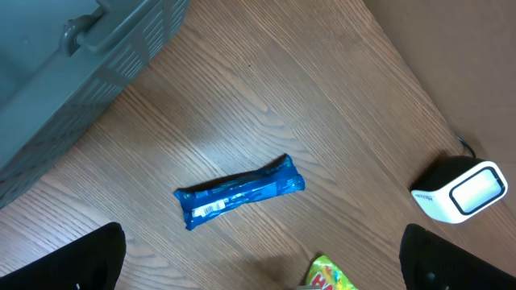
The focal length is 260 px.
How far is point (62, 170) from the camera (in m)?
0.351
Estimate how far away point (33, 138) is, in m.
0.169
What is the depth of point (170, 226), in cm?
39.8
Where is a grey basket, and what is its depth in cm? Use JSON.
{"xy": [54, 99], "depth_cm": 16.1}
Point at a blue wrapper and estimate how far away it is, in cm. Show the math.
Pixel: (275, 180)
Edge pixels: (183, 210), (295, 170)
Apparent span = sqrt((295 - 183)^2 + (210 - 170)^2) = 119 px
Actual span: about 18.0 cm
Distance = focal length * actual span / apparent span = 260 * 18.0 / 119 = 39.3 cm
